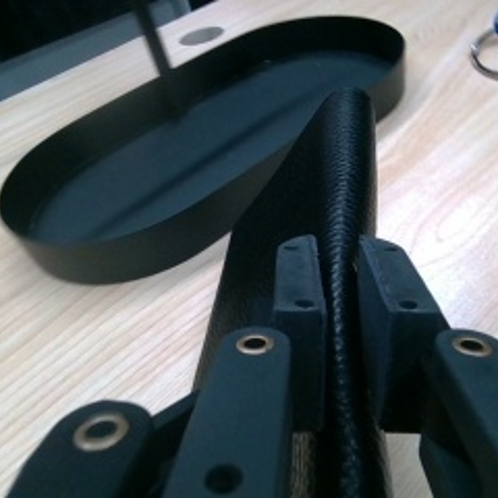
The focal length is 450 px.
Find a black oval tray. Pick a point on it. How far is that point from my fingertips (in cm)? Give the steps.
Where the fingertips would meet: at (331, 279), depth ~ 11.4 cm
Black oval tray: at (135, 185), depth ~ 30.0 cm
Ahead = object depth - fingertip depth = 30.0 - 11.4 = 18.6 cm
Right of the fingertips ~ -11.4 cm
Down from the fingertips ~ -5.0 cm
Total distance = sqrt(ahead**2 + right**2 + down**2) = sqrt(18.6**2 + (-11.4)**2 + (-5.0)**2) = 22.4 cm
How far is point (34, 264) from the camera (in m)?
0.26
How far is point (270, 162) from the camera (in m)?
0.25
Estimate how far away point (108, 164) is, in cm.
32.3
